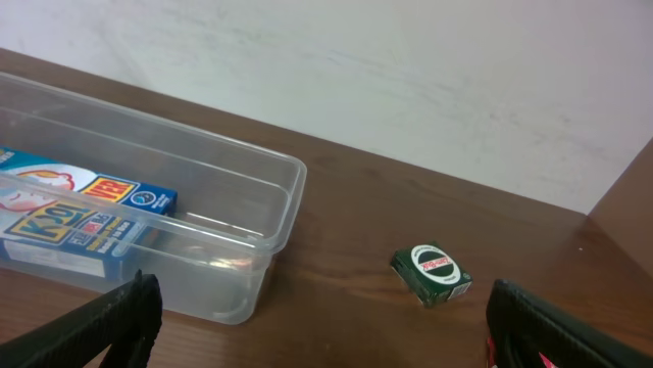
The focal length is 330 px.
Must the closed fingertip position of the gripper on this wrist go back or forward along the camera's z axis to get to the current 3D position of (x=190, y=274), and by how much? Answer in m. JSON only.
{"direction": "forward", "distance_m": 0.136}

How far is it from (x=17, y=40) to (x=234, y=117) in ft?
1.272

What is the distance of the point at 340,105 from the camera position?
1.914 feet

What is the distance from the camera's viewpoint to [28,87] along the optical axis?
29.4 cm

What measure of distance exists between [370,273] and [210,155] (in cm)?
20.4

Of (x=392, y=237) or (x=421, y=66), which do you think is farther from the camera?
(x=421, y=66)

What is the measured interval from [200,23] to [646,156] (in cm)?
79.7

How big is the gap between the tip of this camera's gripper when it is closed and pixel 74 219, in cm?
20.2

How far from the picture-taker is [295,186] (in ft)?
0.978

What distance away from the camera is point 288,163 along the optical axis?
0.310 metres

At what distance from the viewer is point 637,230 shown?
0.560 metres

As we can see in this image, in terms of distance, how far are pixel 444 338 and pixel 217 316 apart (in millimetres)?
206

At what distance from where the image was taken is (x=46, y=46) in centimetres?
56.8

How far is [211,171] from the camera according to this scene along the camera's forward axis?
319mm

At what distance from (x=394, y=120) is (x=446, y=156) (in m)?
0.124

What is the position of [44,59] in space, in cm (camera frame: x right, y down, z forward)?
(-49.3, -21.6, 57.9)

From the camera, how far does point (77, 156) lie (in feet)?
1.062

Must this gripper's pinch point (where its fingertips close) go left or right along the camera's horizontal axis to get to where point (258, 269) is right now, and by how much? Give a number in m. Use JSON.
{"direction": "left", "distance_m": 0.044}

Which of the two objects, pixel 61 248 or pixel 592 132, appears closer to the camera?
pixel 61 248

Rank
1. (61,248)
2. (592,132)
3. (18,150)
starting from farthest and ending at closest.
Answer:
(592,132), (18,150), (61,248)

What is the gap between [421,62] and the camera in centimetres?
53.8

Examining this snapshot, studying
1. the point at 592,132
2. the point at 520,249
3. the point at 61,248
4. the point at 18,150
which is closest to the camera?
the point at 61,248

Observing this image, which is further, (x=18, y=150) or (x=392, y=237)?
(x=392, y=237)

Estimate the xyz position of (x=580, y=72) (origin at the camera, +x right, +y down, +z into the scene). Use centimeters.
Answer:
(41.4, -17.8, 52.8)

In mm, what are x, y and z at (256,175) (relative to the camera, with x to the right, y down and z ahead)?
(-64, -7, 319)

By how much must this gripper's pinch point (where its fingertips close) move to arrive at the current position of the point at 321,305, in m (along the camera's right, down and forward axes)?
(-0.001, 0.077, 0.208)

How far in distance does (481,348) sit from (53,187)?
1.201ft
